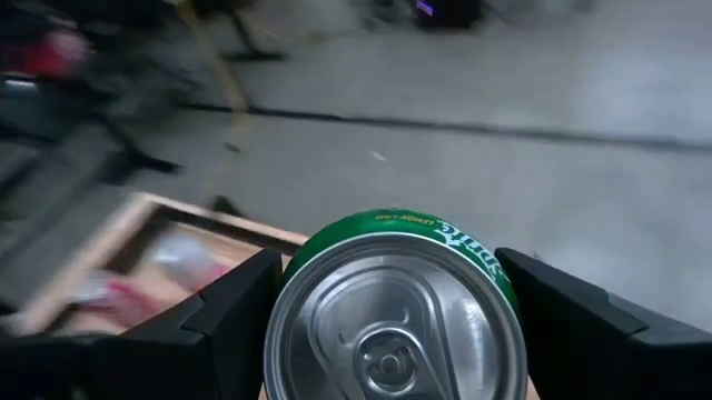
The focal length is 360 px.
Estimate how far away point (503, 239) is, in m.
1.466
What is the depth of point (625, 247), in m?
1.309
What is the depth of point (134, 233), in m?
0.752
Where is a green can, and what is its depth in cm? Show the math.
Position in the image: (396, 322)
Edge pixels: (275, 304), (517, 304)
Size in pixels = 517 - 275 = 242 px
Real size ~ 5.3 cm
Distance = focal length * real size / size in pixels = 360 * 5.3 / 242 = 7.9 cm
